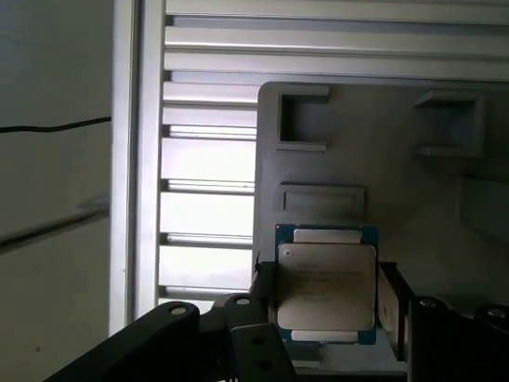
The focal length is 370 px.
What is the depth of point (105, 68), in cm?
109.5
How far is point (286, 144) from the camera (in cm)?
21.8
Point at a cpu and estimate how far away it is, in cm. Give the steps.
Position in the image: (327, 293)
Edges: (324, 342), (326, 226)
Size in pixels = √((326 - 324)² + (342 - 226)²) = 116 px
Physical size ≈ 4.9 cm
Depth = focal length · physical size / size in pixels = 370 · 4.9 / 116 = 15.6 cm
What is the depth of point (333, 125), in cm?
25.5
